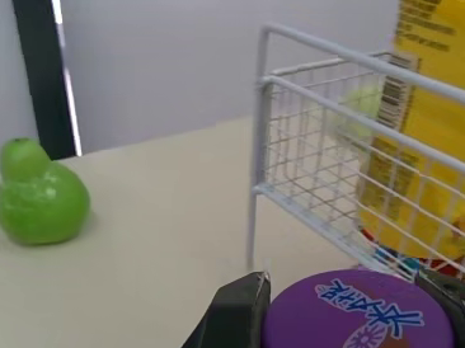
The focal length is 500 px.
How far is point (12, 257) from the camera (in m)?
0.411
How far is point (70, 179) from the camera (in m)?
0.424
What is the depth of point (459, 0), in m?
0.178
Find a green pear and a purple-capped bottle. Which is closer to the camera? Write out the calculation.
Green pear: at (41, 198), depth ≈ 40.2 cm
Purple-capped bottle: at (357, 342), depth ≈ 7.5 cm
Comparison: 7.5 < 40.2
Closer: purple-capped bottle
